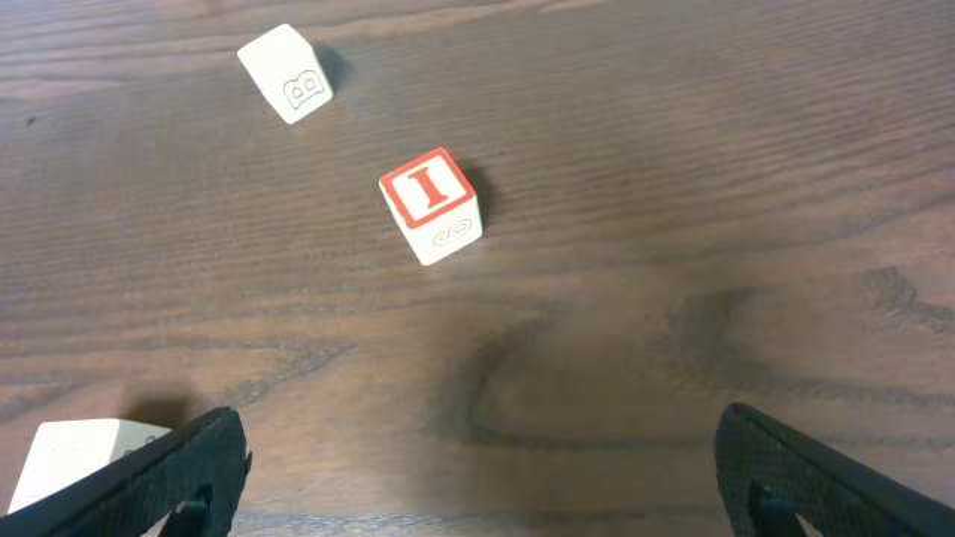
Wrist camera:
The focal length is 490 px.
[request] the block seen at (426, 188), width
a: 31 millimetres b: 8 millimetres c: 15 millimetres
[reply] a
